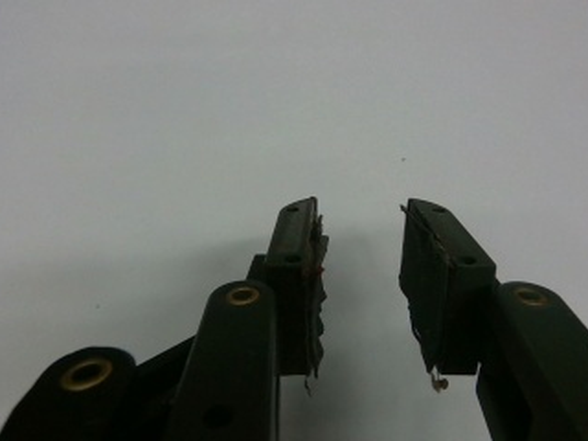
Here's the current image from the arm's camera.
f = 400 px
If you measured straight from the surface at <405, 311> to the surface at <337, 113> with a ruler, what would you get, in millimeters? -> 97 millimeters
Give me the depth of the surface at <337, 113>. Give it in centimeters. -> 18.5 centimeters
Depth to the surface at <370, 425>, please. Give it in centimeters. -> 11.7 centimeters
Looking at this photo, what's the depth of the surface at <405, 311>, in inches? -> 5.3 inches
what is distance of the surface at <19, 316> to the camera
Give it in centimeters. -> 13.3 centimeters
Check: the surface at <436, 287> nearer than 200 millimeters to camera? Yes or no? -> yes
